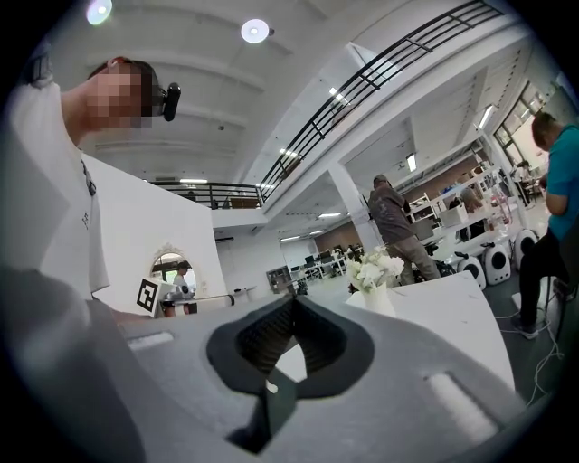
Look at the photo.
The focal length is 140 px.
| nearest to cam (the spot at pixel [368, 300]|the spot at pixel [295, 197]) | spot at pixel [368, 300] |
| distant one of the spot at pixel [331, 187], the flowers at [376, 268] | spot at pixel [331, 187] |
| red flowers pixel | No red flowers visible |
